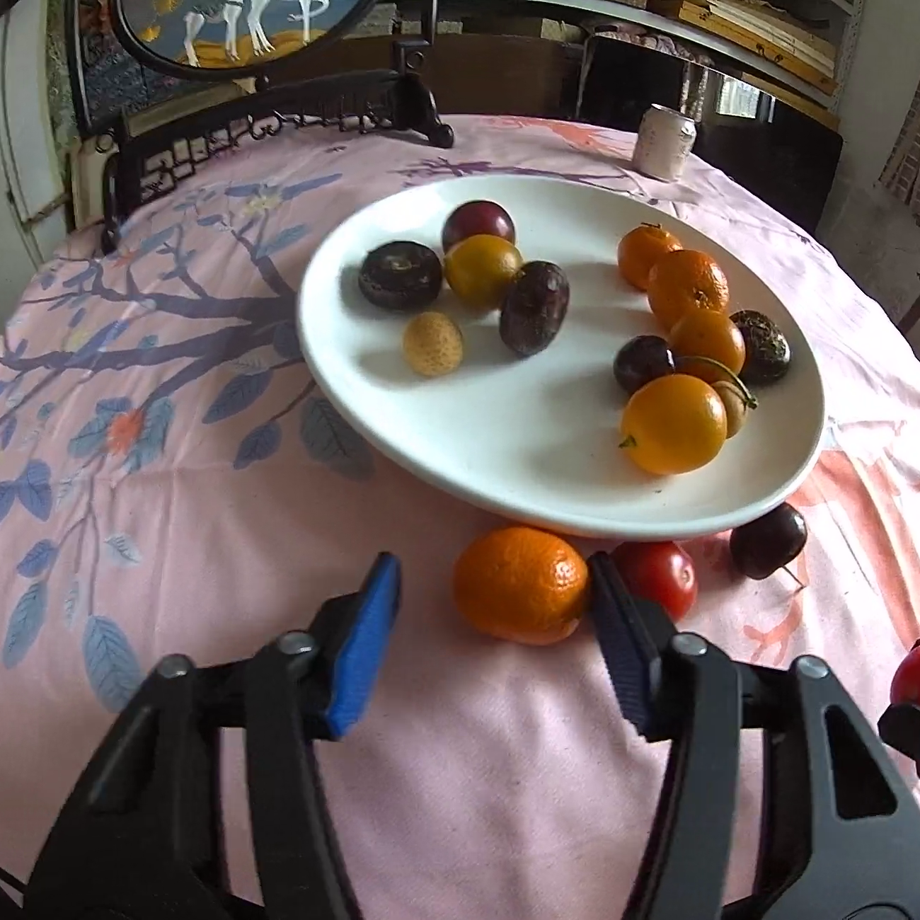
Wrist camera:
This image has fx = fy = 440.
Q: Seen from the camera, does reaching the dark cherry at pixel x=769, y=540 from its right put the hand between the loose tangerine at pixel x=521, y=584 and the dark cherry at pixel x=769, y=540?
A: No.
Q: For a viewer looking at a mirror reflection of this photo, which item sits on the left-hand side, the loose tangerine at pixel x=521, y=584 or the dark cherry at pixel x=769, y=540?
A: The dark cherry.
